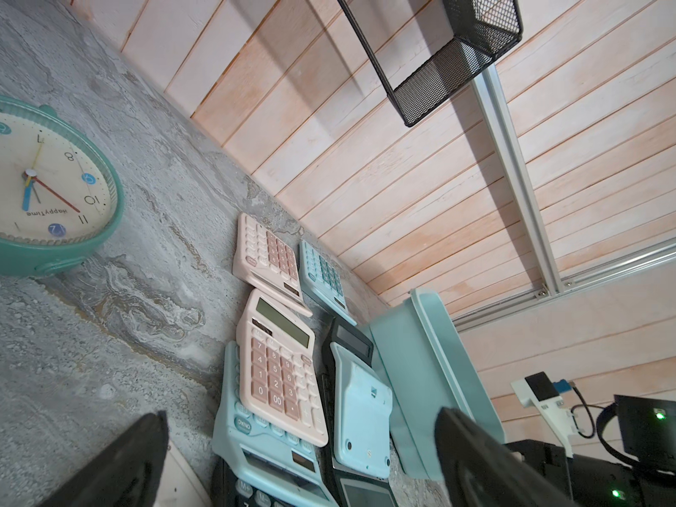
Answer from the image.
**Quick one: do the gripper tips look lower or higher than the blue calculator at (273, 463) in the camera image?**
Higher.

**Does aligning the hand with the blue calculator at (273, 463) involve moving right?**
Nope.

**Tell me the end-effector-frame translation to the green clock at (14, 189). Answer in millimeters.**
190 millimeters to the left, 42 millimeters up, 125 millimeters forward.

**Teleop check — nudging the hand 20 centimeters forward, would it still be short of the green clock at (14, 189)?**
Nope.

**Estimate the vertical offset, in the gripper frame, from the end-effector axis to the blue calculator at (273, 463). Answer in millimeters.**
157 millimeters down.

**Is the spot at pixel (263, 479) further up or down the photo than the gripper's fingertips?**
Down.

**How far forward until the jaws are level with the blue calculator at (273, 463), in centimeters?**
7.5 centimeters.

